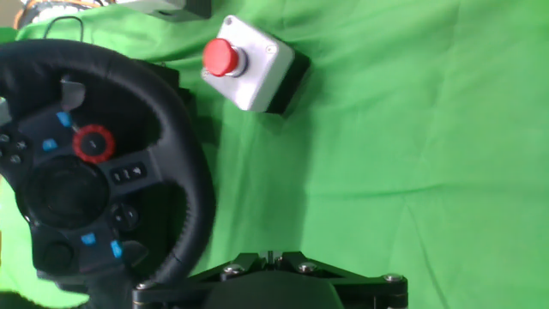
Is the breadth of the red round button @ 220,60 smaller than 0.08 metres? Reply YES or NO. YES.
